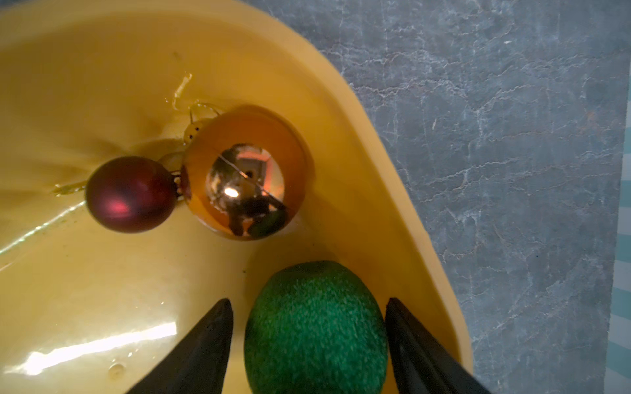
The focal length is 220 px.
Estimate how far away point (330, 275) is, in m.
0.092
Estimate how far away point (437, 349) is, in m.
0.065
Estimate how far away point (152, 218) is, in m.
0.085
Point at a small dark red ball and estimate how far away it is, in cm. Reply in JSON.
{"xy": [130, 189], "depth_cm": 7.9}
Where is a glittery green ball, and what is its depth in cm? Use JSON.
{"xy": [316, 339], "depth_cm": 7.7}
